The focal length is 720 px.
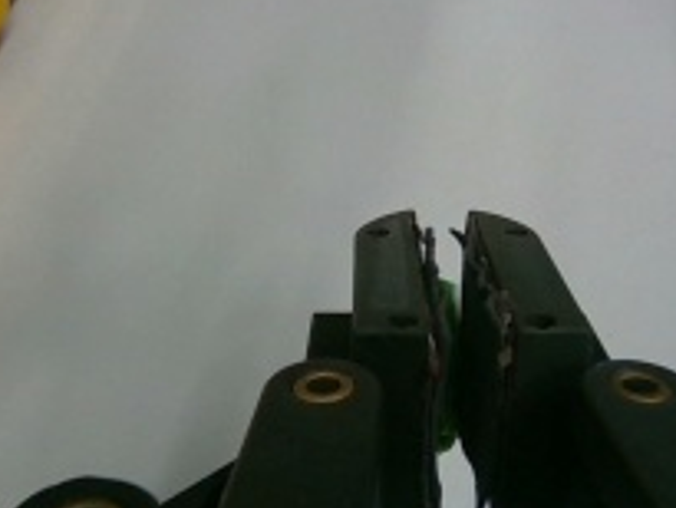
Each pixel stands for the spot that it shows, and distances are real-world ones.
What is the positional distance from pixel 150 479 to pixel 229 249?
61mm

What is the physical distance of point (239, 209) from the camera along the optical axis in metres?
0.20

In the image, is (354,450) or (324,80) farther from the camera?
(324,80)

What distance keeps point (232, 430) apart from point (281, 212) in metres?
0.06

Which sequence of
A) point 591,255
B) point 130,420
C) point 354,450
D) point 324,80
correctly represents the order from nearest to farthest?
point 354,450 < point 130,420 < point 591,255 < point 324,80

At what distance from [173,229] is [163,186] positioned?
0.56 inches

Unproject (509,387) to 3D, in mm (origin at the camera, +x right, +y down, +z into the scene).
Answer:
(19, 15, 77)

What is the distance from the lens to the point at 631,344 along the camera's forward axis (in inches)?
7.15

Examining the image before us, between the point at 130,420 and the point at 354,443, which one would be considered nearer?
the point at 354,443

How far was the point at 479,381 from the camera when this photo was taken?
0.282 ft

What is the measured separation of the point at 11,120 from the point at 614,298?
17.5cm

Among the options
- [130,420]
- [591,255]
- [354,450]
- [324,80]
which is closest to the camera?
[354,450]

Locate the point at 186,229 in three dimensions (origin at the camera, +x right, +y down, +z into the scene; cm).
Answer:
(-4.0, -0.7, 19.2)

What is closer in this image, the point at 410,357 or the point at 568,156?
the point at 410,357

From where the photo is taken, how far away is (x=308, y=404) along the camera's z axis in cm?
6.9

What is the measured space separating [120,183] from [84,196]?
10mm

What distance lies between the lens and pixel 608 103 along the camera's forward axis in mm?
222

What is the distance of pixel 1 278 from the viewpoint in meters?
0.18

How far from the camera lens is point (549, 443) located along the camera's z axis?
3.06 inches

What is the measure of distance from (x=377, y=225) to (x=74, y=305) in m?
0.10

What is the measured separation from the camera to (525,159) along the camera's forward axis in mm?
209

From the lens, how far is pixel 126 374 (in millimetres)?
172

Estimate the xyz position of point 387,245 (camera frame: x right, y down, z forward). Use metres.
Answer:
(0.007, -0.001, 0.099)
